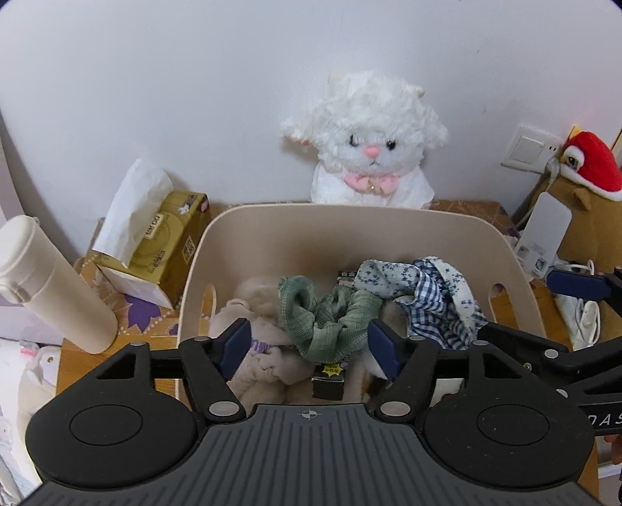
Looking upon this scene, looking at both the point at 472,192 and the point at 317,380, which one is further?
the point at 472,192

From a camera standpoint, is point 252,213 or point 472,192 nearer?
point 252,213

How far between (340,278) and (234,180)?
0.666ft

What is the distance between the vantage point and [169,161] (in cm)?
35.3

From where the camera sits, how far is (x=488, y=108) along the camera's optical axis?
0.328m

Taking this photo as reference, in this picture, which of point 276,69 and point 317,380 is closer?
point 317,380

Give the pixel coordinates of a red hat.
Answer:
(593, 162)

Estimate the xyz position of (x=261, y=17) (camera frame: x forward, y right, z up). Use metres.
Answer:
(0.221, -0.050, 0.244)

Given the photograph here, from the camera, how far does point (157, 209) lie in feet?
1.007

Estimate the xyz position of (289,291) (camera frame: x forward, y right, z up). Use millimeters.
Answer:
(205, -15, -26)

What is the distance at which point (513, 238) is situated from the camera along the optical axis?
1.363 ft

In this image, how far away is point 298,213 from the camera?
26.5 cm

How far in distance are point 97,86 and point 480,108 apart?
0.521m

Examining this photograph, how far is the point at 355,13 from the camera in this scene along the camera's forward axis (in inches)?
8.72

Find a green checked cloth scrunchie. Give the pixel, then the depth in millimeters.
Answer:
[328,315], 229 millimeters

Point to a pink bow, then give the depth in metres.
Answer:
(358, 182), 0.286 metres

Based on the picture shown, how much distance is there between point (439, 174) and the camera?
429 mm

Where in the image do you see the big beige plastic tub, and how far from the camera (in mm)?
(388,222), 279 mm

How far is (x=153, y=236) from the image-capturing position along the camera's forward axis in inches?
11.54

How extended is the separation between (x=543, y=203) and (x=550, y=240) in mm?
56

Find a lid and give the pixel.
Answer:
[17, 246]

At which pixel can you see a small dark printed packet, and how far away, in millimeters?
(329, 380), 193 millimeters

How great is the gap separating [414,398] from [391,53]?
1.093ft
